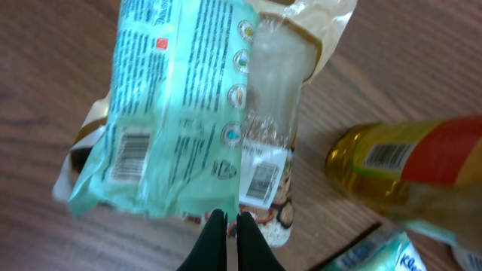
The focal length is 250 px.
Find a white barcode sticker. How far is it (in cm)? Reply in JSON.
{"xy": [129, 165], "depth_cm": 11.5}
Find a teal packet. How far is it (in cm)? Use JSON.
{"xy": [161, 168], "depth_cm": 11.6}
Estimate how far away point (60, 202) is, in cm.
16.8
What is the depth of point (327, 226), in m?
0.18
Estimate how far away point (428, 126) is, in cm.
11.7
